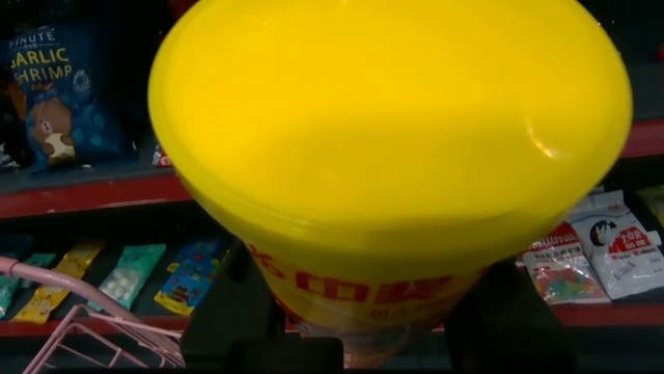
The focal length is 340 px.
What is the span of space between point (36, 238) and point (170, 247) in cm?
51.7

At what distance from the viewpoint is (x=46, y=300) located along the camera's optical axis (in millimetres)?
905

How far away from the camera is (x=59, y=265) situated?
0.997m

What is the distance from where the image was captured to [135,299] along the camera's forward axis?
861mm

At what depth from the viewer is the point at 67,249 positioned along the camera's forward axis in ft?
3.416

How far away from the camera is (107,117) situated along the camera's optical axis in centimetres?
56.7

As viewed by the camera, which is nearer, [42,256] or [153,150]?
[153,150]

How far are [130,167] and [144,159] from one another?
0.085ft

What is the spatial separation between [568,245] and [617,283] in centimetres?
10.3

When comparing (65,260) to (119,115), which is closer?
(119,115)

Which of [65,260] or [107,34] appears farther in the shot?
[65,260]

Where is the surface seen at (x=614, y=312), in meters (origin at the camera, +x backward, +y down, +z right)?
(-0.648, 0.222, 0.537)

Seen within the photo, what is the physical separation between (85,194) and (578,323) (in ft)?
3.024

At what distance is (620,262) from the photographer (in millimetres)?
673

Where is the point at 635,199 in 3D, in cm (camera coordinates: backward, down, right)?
(-75.7, 0.8, 67.5)

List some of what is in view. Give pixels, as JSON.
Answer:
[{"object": "held can", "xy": [389, 156]}]

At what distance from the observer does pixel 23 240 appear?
3.521 ft

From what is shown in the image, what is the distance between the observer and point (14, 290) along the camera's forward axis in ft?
3.093
